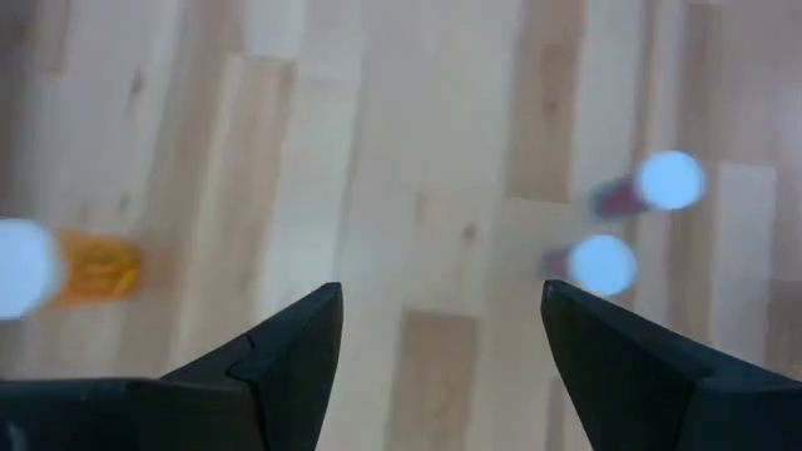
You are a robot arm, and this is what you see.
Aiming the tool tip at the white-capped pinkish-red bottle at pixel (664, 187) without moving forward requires 4.2 inches to the right and 0.4 inches up.
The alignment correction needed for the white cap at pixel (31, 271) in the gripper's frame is 7.1 inches to the left and 1.0 inches down.
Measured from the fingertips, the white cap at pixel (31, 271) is 7.6 inches away.
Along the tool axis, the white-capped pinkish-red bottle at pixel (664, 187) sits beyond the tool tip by 3.2 inches.
